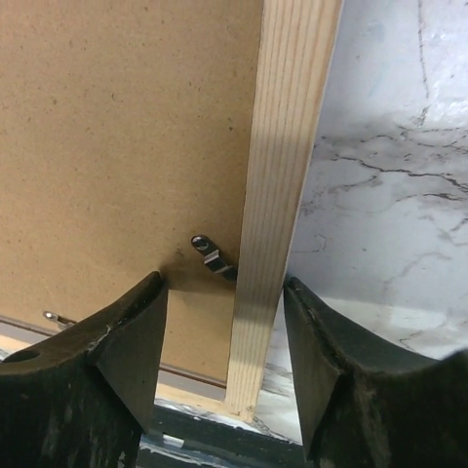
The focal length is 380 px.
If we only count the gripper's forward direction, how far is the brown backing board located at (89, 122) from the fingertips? 25 millimetres
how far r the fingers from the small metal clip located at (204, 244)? 21 millimetres
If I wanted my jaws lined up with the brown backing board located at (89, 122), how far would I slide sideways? left by 43 millimetres
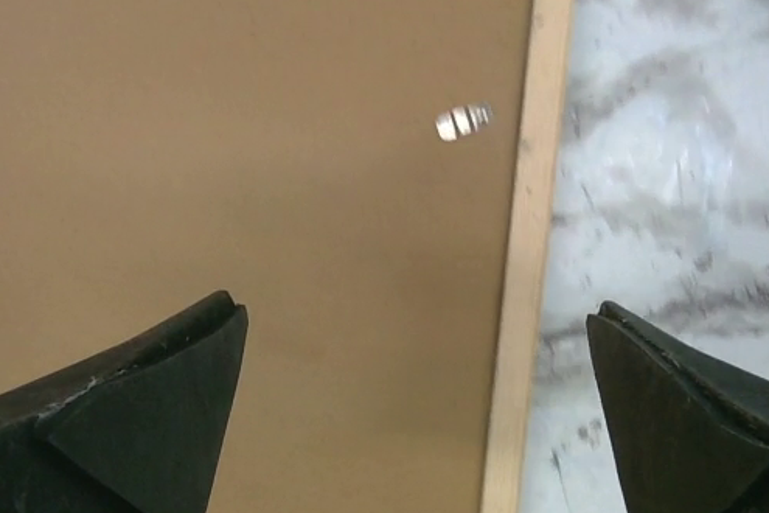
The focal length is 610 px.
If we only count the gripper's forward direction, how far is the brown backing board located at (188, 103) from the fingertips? 138 millimetres
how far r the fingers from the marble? 173 millimetres
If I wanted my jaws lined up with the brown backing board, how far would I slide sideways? left by 103 millimetres
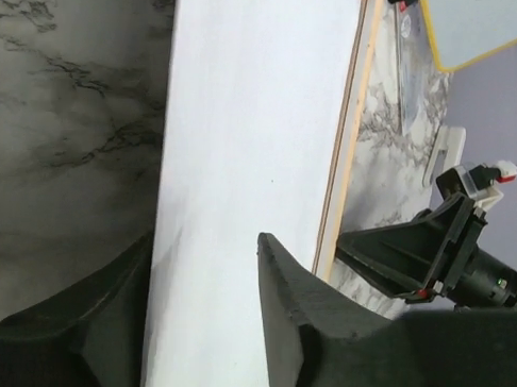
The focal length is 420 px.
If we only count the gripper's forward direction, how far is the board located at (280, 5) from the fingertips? 179 millimetres
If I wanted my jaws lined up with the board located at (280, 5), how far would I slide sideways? right by 40 millimetres
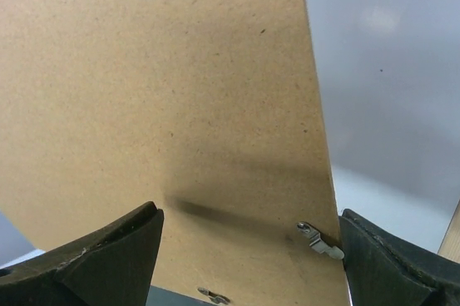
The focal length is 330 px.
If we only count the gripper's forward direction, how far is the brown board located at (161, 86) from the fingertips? 17 millimetres
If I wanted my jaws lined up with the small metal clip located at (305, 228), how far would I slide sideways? right by 23 millimetres
